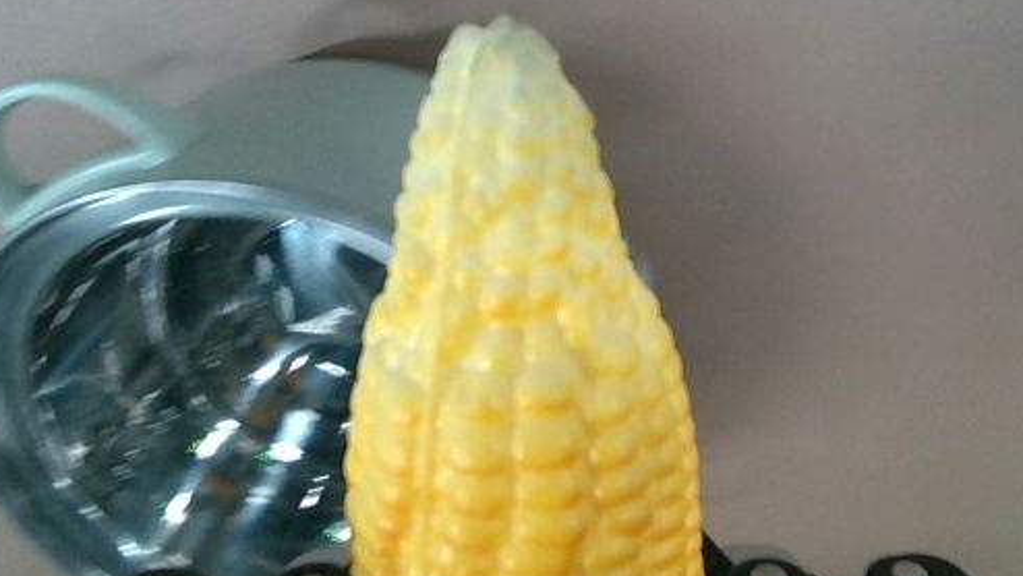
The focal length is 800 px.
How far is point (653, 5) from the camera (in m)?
0.328
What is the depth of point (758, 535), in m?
0.459
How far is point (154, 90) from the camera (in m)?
0.365
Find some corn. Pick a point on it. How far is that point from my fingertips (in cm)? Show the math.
Where the fingertips would meet: at (550, 498), depth ≈ 16.4 cm
Corn: at (522, 467), depth ≈ 8.6 cm
Ahead = object depth - fingertip depth = 8.6 - 16.4 = -7.8 cm
Right of the fingertips ≈ 0.2 cm
Down from the fingertips ≈ -3.2 cm
Total distance = √(ahead² + right² + down²) = √((-7.8)² + 0.2² + (-3.2)²) = 8.4 cm
